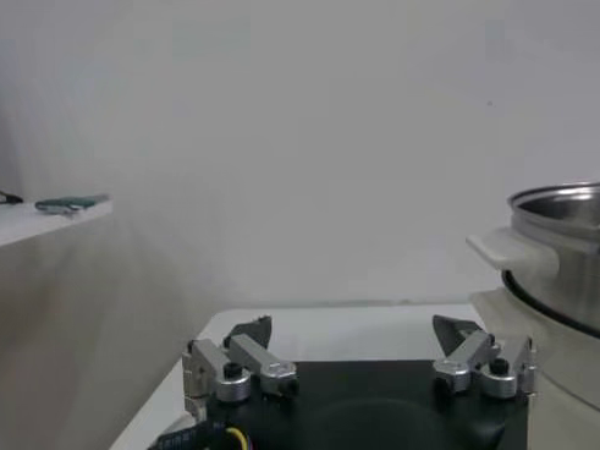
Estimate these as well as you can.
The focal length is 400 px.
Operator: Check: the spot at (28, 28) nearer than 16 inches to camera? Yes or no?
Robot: no
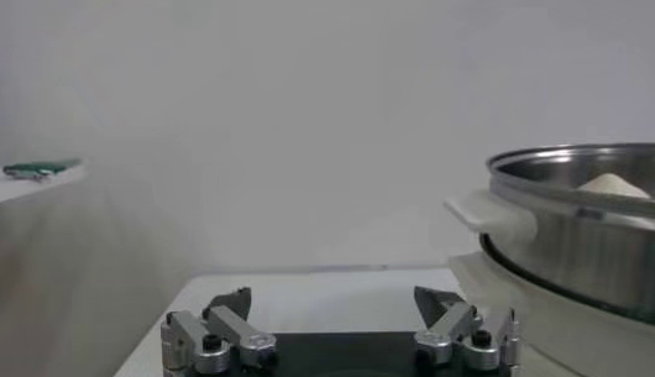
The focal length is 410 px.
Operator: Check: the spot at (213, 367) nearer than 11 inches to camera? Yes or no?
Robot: yes
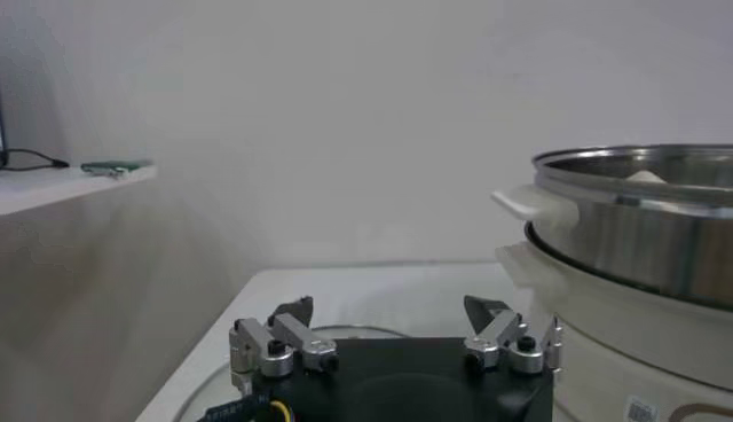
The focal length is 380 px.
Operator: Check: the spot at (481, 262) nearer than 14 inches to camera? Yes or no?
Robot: no
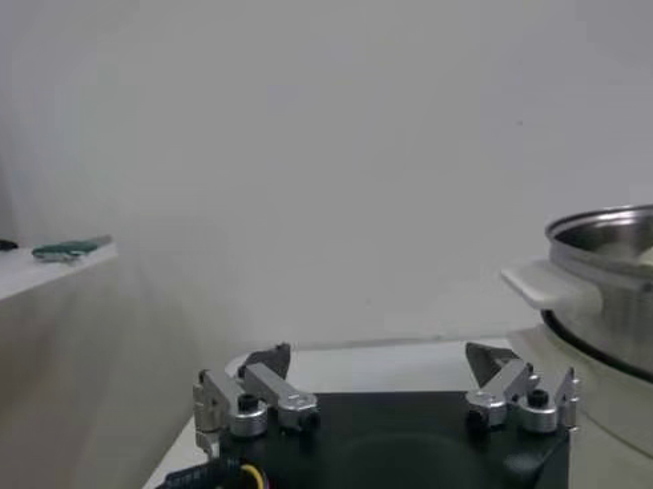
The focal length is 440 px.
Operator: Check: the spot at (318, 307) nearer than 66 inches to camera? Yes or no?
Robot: yes
